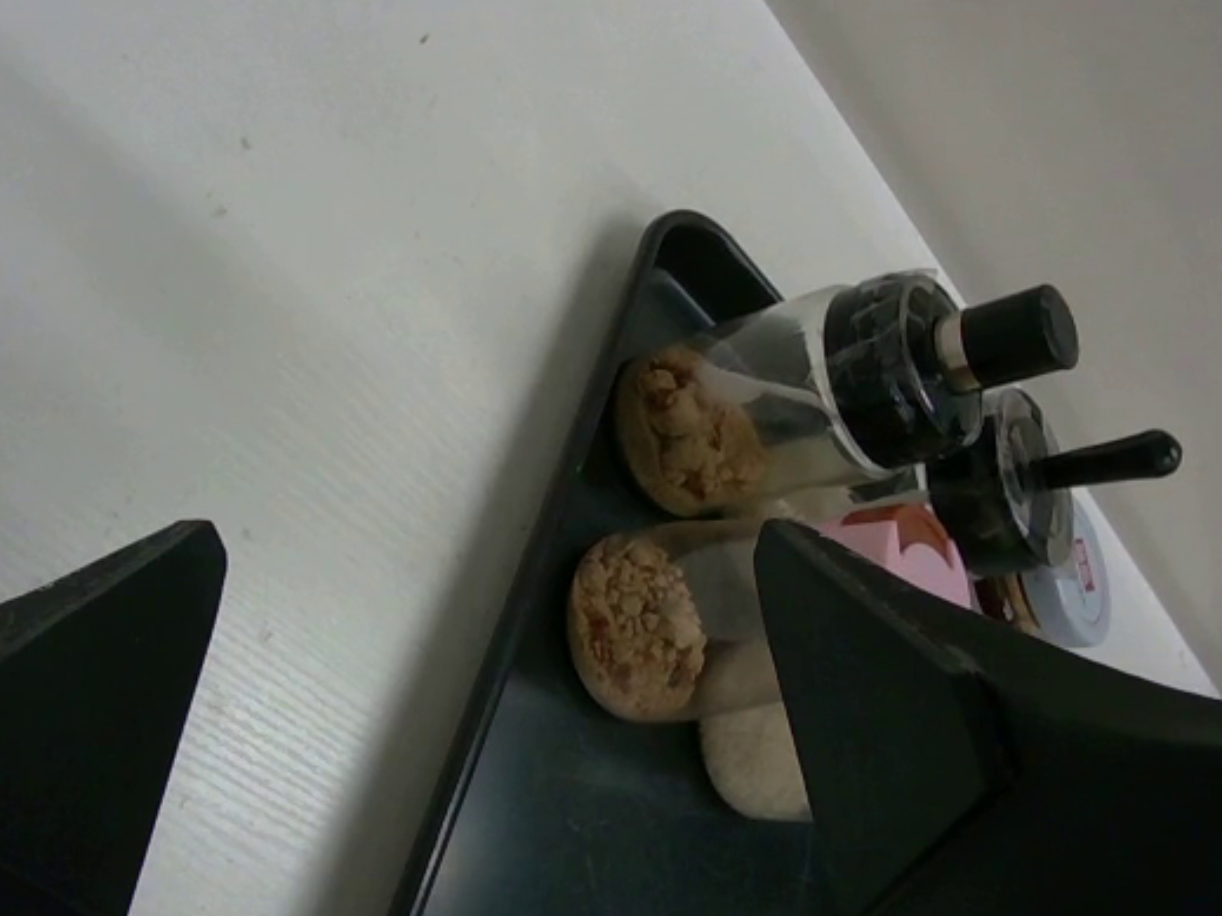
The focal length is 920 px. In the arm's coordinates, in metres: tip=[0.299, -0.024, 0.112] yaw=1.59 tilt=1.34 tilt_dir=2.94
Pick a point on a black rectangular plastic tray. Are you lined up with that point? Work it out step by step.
Black rectangular plastic tray: at (582, 860)
Where the gripper would land if lowered vertically: (208, 621)
Error right in the image ≈ 0.126 m
Error up in the image ≈ -0.057 m
Image right, in the arm's axes = (cos(yaw), sin(yaw)) = (cos(1.59), sin(1.59)) = (-0.019, 1.000)
Image up, in the arm's axes = (-sin(yaw), cos(yaw)) = (-1.000, -0.019)
Move = error right × image right + error up × image up = 0.126 × (-0.019, 1.000) + (-0.057) × (-1.000, -0.019) = (0.055, 0.127) m
Target = tip + move = (0.299, -0.024) + (0.055, 0.127) = (0.354, 0.103) m
Distance to move = √(0.055² + 0.127²) = 0.138 m
Lined up (within 0.02 m)? 0.138 ≥ 0.02, so no
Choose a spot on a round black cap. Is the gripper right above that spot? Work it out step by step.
Round black cap: at (1015, 337)
Where the gripper would land if lowered vertically: (208, 621)
Error right in the image ≈ 0.155 m
Error up in the image ≈ 0.076 m
Image right, in the arm's axes = (cos(yaw), sin(yaw)) = (cos(1.59), sin(1.59)) = (-0.019, 1.000)
Image up, in the arm's axes = (-sin(yaw), cos(yaw)) = (-1.000, -0.019)
Move = error right × image right + error up × image up = 0.155 × (-0.019, 1.000) + 0.076 × (-1.000, -0.019) = (-0.079, 0.154) m
Target = tip + move = (0.299, -0.024) + (-0.079, 0.154) = (0.220, 0.130) m
Distance to move = √((-0.079)² + 0.154²) = 0.173 m
Lined up (within 0.02 m)? 0.173 ≥ 0.02, so no
